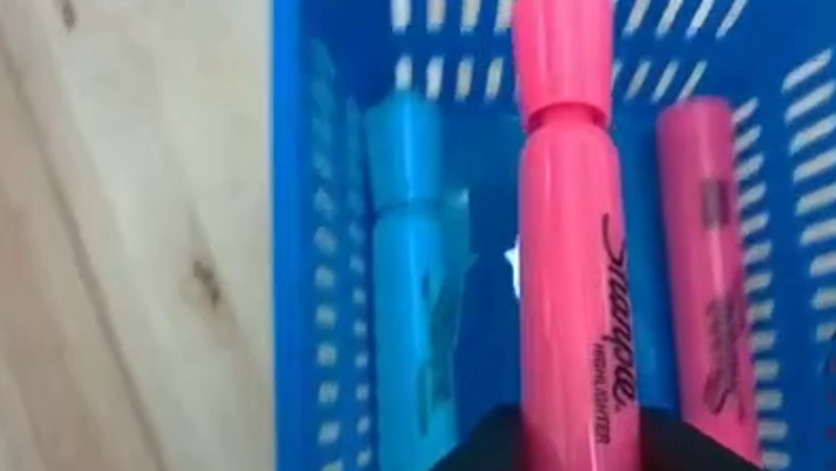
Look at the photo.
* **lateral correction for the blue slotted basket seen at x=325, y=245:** left
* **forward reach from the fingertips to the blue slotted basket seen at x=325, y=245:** 26mm
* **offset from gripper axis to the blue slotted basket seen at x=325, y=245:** left 45mm, up 23mm
